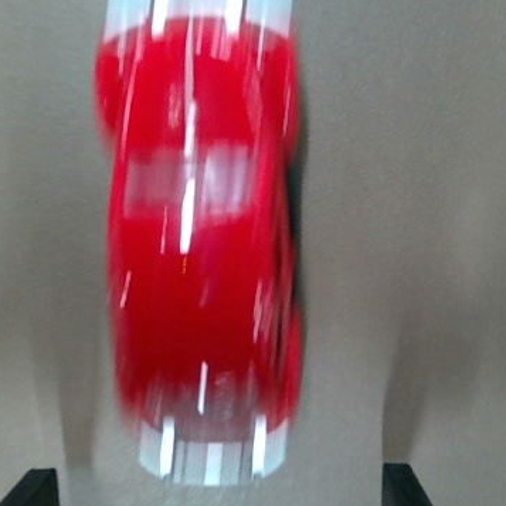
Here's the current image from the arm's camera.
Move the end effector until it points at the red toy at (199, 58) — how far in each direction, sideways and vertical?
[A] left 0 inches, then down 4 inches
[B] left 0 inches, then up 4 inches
B
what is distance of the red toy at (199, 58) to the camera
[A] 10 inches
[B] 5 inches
B
